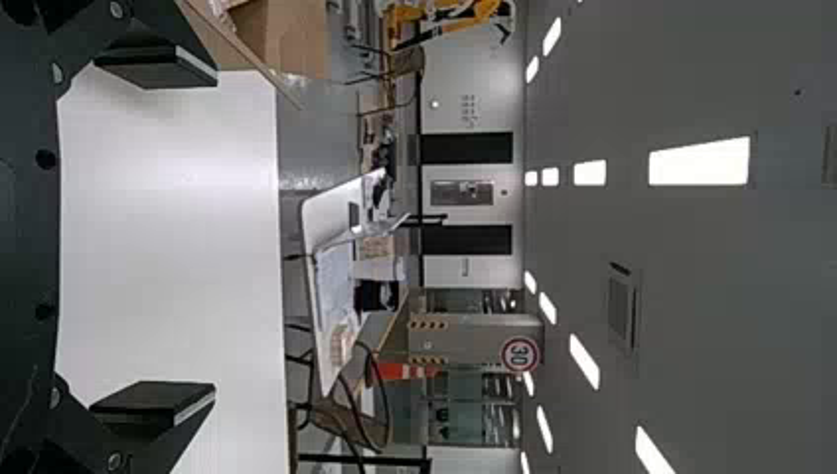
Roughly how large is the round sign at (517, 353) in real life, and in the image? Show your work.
Real span: about 42.1 cm
Opposite edges: (502, 353), (537, 353)
Span in the image = 537 - 502 = 35 px
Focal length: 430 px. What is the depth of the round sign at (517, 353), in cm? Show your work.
Distance from the camera = focal length * real span / span in the image = 430 * 42.1 / 35 = 517.2 cm
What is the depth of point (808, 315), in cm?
197.1
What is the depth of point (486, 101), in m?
9.92
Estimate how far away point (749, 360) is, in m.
2.39
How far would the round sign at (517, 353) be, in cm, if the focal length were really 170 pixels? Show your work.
Distance from the camera = focal length * real span / span in the image = 170 * 42.1 / 35 = 204.5 cm
